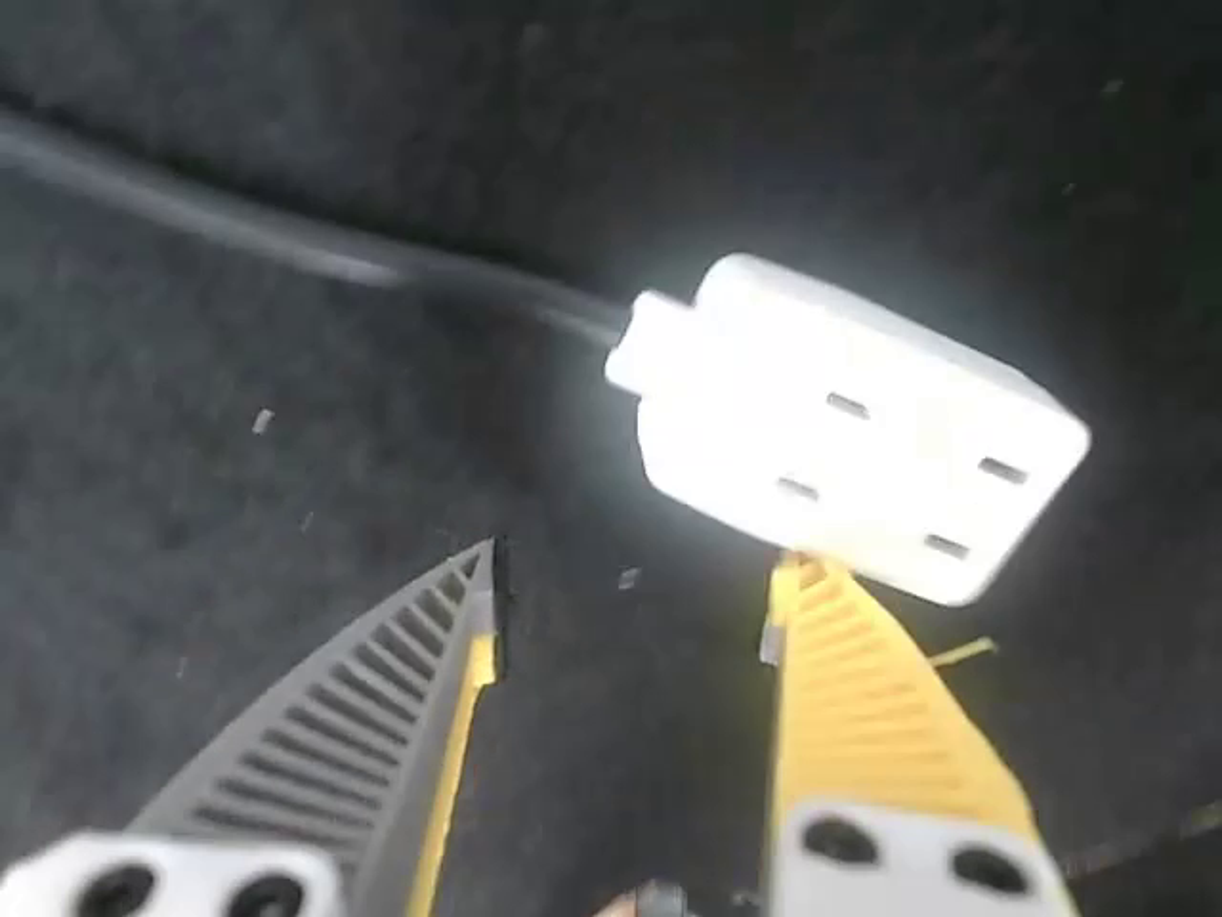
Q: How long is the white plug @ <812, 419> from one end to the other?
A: Around 60 millimeters.
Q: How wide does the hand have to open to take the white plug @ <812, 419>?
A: Around 35 millimeters.
